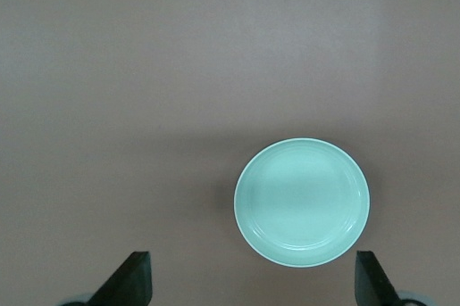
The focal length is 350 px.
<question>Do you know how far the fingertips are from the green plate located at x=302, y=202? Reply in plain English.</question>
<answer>The green plate lies roughly 36.6 cm from the fingertips.</answer>
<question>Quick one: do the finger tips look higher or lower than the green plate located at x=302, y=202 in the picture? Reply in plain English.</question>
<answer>The finger tips are lower in the picture.</answer>
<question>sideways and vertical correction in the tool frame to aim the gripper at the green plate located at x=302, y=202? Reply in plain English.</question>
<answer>To line the gripper up with the green plate located at x=302, y=202 in its own frame, it should move 4.9 cm to the right and 8.1 cm down.</answer>
